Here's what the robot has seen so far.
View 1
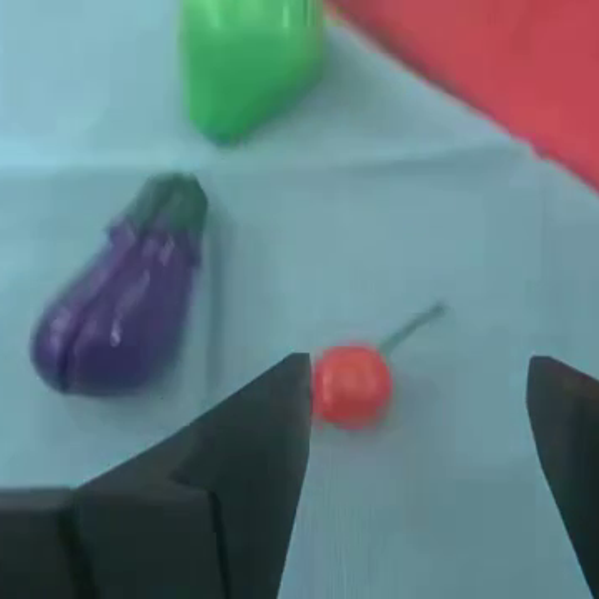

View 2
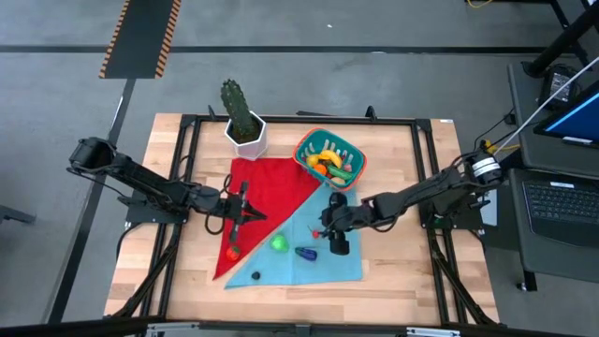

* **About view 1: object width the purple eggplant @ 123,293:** 3.4cm
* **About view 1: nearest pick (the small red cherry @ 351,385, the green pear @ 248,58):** the small red cherry
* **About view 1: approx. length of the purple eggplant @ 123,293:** 6.9cm
